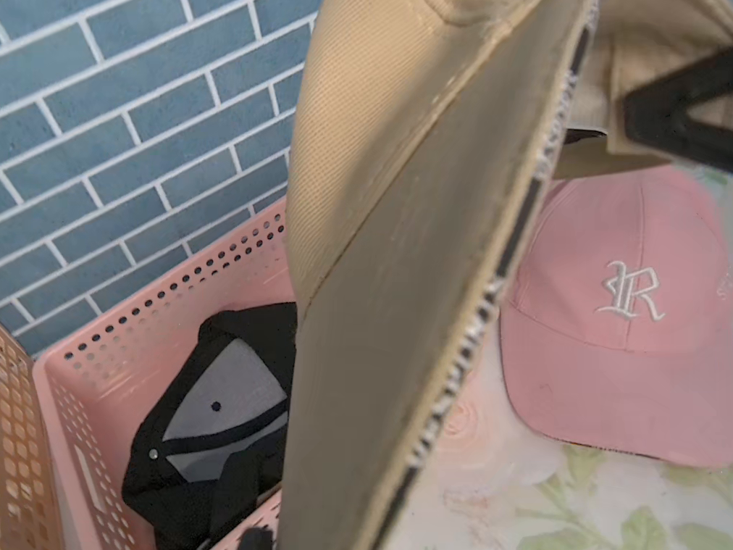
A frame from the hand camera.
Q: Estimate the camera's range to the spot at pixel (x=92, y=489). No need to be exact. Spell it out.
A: Thirty-five centimetres
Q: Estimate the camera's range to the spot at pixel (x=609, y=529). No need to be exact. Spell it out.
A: Thirty-seven centimetres
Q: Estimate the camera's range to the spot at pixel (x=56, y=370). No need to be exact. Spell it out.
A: Forty-two centimetres
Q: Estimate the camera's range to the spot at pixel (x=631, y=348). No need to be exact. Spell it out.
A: Forty-two centimetres
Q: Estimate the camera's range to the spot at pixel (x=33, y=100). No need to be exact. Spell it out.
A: Thirty-eight centimetres
